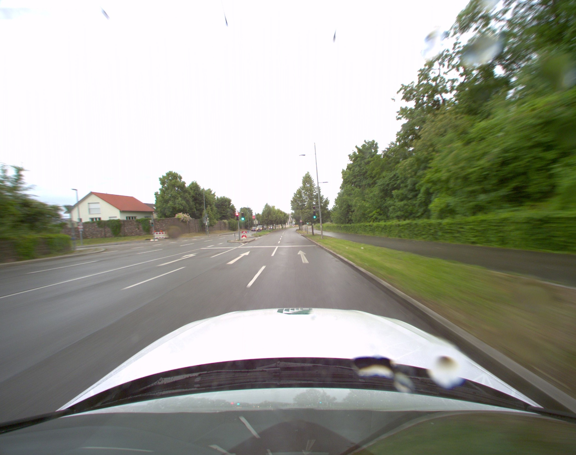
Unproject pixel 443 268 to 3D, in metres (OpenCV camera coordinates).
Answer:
(3.78, 1.03, 5.36)

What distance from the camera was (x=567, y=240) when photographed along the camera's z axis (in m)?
6.36

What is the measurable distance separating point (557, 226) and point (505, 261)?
3.02 m

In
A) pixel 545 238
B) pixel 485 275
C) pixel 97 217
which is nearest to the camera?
pixel 485 275

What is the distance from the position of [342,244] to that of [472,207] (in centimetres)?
709

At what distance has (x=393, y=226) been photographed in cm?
1793

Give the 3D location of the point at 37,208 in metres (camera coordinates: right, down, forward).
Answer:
(-15.89, -1.06, 13.45)

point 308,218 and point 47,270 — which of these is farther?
point 308,218

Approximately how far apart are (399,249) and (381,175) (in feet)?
72.2

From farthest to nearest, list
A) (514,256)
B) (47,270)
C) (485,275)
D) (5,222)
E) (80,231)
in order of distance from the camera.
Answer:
(80,231), (5,222), (47,270), (514,256), (485,275)

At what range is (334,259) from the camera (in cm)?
928

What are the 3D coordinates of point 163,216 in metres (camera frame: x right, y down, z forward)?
(-27.21, -2.12, 45.72)

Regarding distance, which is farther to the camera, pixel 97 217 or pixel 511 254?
pixel 97 217

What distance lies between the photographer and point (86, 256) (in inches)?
507

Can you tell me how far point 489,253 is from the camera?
662cm

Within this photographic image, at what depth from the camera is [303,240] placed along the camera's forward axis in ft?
69.7

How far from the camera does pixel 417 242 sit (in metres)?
11.9

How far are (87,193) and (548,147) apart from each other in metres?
60.6

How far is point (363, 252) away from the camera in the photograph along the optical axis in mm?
9888

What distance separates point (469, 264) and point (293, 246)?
11457 mm

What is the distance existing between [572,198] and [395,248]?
5.61 m

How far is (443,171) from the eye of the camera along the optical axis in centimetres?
1321
